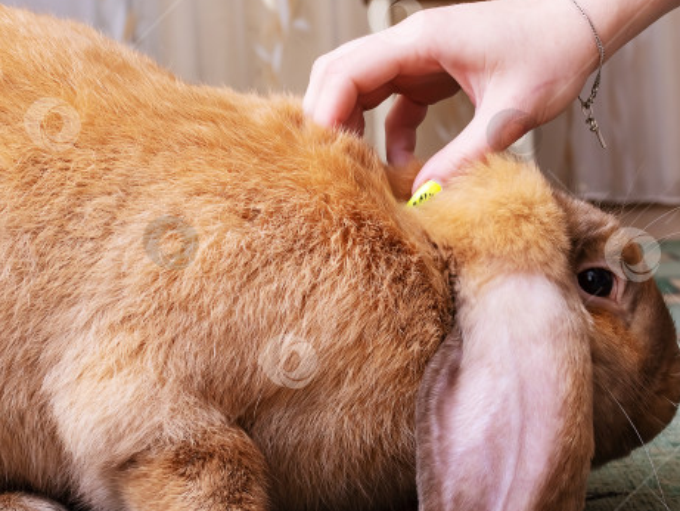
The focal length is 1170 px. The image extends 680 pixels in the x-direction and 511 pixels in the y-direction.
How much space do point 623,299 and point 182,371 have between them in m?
0.43

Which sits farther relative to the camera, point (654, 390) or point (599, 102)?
point (599, 102)

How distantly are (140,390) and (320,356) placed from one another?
15cm

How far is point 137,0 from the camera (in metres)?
4.32

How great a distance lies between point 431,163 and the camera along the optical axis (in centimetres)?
114

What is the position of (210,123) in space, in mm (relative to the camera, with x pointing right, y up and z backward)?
(-117, 120, -1062)

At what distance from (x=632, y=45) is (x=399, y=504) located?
3.60m

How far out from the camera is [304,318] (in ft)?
3.18

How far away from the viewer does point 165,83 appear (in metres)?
1.14

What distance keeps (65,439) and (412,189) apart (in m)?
0.41

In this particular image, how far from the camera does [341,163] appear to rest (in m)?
1.06

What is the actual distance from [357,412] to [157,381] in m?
0.17

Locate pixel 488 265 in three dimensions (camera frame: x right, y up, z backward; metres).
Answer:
(0.13, -0.01, -1.01)

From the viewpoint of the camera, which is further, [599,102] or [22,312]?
[599,102]

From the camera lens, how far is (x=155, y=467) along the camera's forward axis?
96cm

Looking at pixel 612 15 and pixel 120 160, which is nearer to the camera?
pixel 120 160

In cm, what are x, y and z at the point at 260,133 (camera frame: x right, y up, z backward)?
(-7, 11, -107)

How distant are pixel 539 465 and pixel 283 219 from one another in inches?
11.6

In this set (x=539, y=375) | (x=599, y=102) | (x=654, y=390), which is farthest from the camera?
(x=599, y=102)

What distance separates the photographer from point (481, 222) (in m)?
1.03

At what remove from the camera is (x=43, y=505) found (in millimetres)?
1070

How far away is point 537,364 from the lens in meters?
0.94

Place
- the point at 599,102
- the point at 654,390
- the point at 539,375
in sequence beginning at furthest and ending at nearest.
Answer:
the point at 599,102 → the point at 654,390 → the point at 539,375
